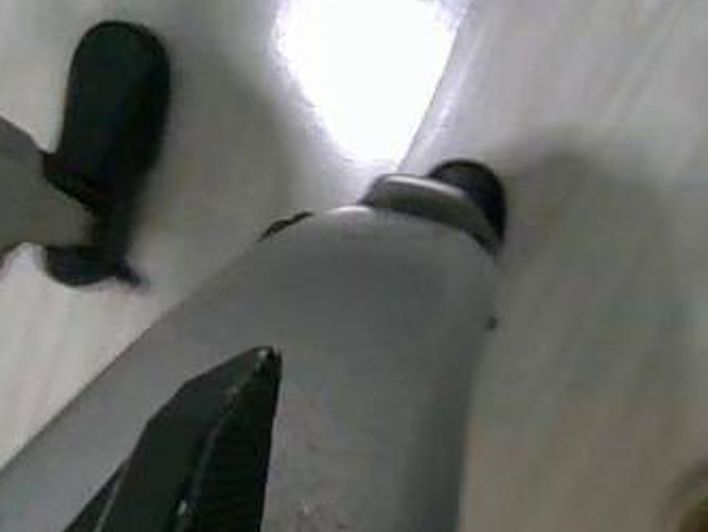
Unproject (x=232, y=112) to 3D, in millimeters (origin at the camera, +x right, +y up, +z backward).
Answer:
(-80, 102, -595)

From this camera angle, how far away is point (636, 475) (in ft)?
1.893

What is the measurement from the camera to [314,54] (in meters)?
0.576

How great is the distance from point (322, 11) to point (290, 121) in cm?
7.4

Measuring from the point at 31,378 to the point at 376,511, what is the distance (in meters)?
0.584

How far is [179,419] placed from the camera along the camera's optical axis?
3.65 inches

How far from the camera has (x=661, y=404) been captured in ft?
1.856

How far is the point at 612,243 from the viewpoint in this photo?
55.4cm

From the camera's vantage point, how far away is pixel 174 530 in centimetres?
7.7

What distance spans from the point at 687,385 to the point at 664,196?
0.419 feet

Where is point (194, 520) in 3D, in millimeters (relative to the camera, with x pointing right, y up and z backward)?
(-14, -23, -80)

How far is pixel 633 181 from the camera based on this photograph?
1.784 feet

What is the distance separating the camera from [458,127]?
0.563 m

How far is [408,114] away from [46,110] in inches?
9.74

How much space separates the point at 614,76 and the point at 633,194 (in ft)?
0.249

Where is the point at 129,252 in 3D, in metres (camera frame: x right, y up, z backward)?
(-0.154, 0.010, -0.629)

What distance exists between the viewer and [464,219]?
0.484 meters

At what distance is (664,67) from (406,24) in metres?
0.165
